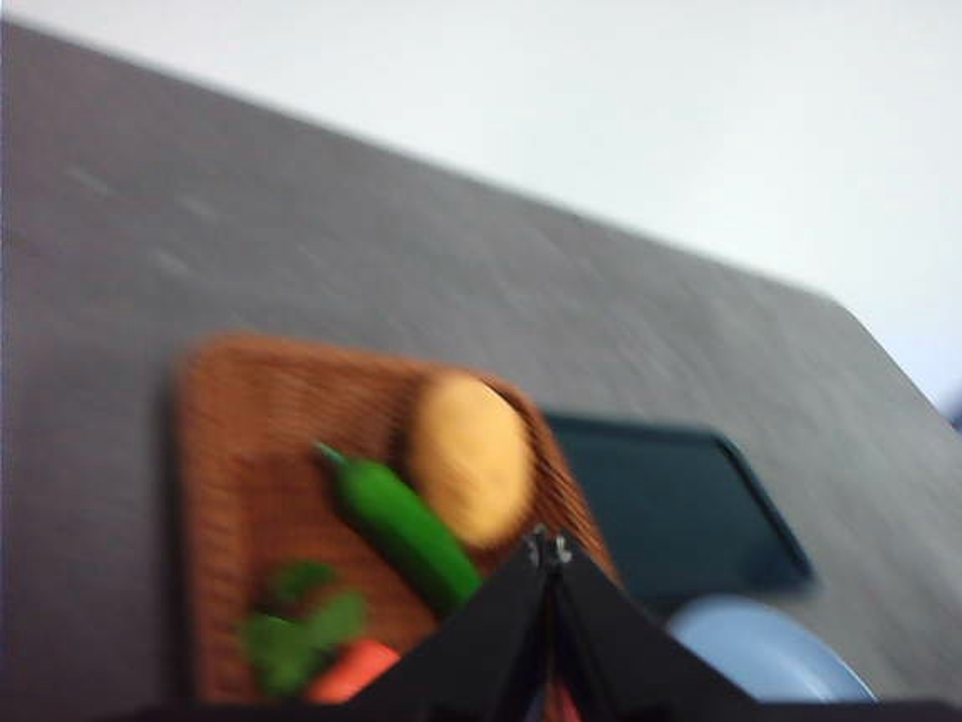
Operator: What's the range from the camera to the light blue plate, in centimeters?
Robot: 48.8 cm
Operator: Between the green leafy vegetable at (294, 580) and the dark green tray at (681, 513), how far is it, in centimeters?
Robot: 30.8 cm
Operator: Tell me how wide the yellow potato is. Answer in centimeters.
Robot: 8.0 cm
